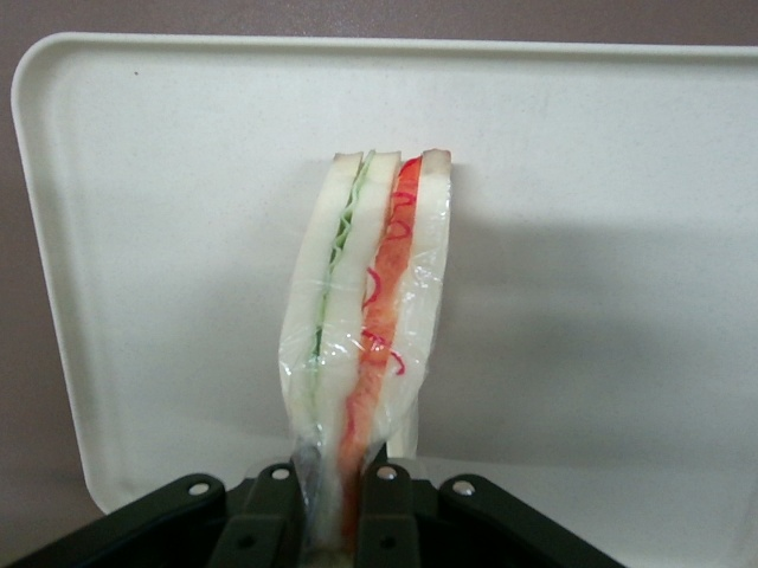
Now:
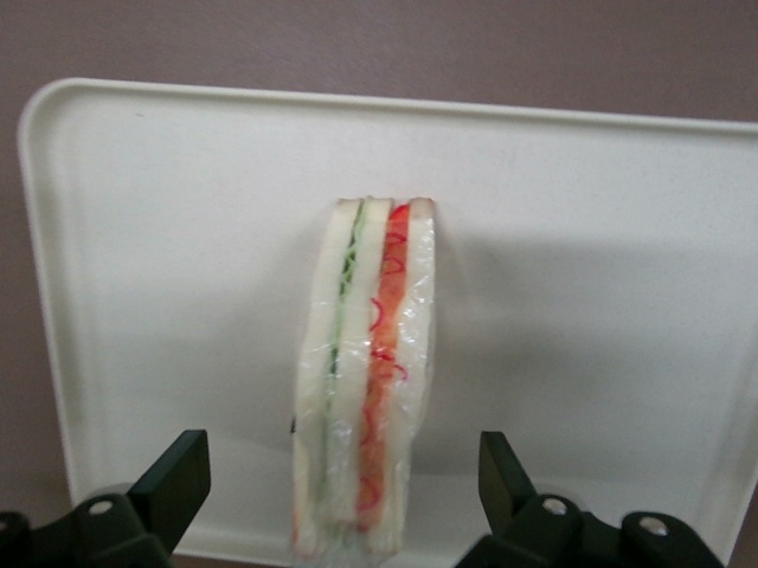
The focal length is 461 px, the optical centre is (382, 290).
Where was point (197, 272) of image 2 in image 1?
[204, 242]
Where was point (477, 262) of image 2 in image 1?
[506, 222]
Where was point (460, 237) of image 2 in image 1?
[486, 195]
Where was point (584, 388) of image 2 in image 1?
[625, 360]
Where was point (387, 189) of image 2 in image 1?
[404, 144]
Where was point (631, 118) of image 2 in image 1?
[684, 50]
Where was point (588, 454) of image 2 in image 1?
[628, 432]
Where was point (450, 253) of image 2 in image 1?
[476, 214]
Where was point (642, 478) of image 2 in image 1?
[689, 458]
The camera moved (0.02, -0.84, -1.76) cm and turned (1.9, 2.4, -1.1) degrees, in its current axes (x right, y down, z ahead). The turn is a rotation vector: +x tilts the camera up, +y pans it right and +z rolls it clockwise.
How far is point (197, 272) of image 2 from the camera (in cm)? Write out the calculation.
Same point in image 1: (204, 242)
Lens distortion: small
With the camera's turn undone = (204, 242) rotated by (-1.9, -2.4, 1.1) degrees = (183, 253)
Disparity in y = 253 - 272 = -19 px
Pixels from centre = 253 - 290 = -37 px
Depth = (focal length * move down - pixels from centre * move ahead) / disparity = (461 * (-0.84) - (-37) * (-1.76)) / (-19) = (-387.24 - 65.12) / (-19) = -452.36 / (-19) = 23.8 cm
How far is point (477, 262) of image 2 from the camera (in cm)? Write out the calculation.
Same point in image 1: (506, 222)
Lens distortion: small
With the camera's turn undone = (506, 222) rotated by (-1.9, -2.4, 1.1) degrees = (486, 240)
Disparity in y = 240 - 262 = -22 px
Pixels from centre = 240 - 290 = -50 px
Depth = (focal length * move down - pixels from centre * move ahead) / disparity = (461 * (-0.84) - (-50) * (-1.76)) / (-22) = (-387.24 - 88) / (-22) = -475.24 / (-22) = 21.6 cm
